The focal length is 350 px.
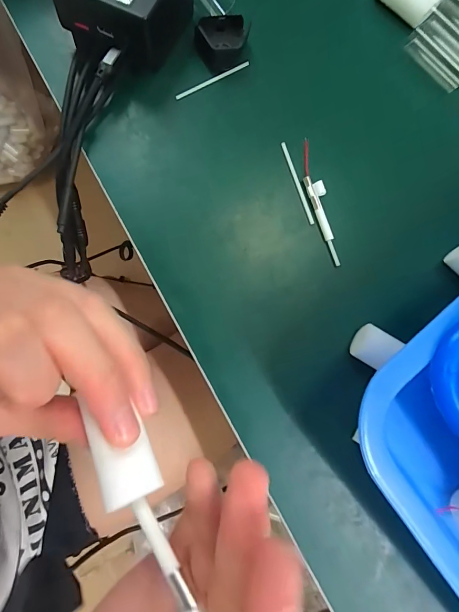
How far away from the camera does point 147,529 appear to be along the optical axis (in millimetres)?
118

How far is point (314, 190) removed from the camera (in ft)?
0.77

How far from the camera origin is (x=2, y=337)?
0.298 ft

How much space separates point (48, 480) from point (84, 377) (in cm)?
28.8

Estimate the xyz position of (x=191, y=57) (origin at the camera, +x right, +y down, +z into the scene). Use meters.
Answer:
(-0.031, -0.184, 0.230)

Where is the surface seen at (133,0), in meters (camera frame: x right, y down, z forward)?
(-0.061, -0.188, 0.181)

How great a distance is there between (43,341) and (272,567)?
0.286 feet

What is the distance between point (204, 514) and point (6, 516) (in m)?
0.25

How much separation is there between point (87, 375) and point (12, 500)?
0.27 metres

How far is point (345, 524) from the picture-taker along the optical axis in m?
0.23

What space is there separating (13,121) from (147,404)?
92.3 cm

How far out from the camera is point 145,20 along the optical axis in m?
0.18

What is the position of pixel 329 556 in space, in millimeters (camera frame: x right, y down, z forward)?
(46, 129, 224)

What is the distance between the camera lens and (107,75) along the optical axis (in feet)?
0.65

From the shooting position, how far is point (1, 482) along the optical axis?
0.922ft

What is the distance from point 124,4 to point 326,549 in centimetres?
33.3

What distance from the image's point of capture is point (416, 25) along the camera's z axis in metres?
0.26

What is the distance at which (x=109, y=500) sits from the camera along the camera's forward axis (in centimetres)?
11.8
